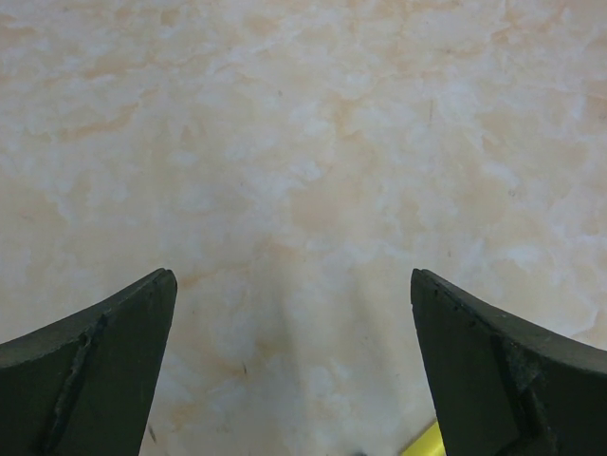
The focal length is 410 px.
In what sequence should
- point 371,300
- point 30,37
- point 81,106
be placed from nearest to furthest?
point 371,300 → point 81,106 → point 30,37

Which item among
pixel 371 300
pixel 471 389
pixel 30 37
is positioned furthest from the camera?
pixel 30 37

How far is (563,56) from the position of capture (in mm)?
319

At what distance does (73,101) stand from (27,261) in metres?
0.12

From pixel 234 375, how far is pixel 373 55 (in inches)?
9.75

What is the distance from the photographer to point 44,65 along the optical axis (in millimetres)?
299

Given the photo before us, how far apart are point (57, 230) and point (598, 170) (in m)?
0.35

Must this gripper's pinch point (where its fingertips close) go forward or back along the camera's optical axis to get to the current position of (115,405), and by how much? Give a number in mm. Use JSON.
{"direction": "back", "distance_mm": 51}

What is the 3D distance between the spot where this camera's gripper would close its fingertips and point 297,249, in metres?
0.10

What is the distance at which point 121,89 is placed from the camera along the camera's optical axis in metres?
0.29

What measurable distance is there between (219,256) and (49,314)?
0.10m

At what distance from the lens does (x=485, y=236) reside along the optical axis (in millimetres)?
256

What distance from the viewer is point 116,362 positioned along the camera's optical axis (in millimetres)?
99

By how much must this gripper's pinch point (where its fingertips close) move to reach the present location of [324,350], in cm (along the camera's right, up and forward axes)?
(1.6, -4.8, 7.6)

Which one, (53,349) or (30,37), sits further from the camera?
(30,37)

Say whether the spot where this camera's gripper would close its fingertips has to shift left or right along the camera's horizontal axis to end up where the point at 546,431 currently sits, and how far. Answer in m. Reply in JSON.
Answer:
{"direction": "right", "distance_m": 0.046}

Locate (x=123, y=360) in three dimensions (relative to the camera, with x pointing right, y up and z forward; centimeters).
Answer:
(-4.6, -3.4, 10.3)

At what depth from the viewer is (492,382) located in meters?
0.09

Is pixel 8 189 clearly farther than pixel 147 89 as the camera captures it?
No

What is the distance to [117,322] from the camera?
9.9 centimetres

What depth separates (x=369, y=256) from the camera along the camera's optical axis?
24.8 cm

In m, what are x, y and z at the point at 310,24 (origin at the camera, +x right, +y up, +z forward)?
(0.005, 0.161, 0.324)

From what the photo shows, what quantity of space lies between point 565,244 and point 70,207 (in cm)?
31.0

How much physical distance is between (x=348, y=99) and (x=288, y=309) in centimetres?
15.7

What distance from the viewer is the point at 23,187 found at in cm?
25.8

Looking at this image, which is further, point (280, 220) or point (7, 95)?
point (7, 95)

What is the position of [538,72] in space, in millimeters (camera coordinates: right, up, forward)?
(177, 117, 312)
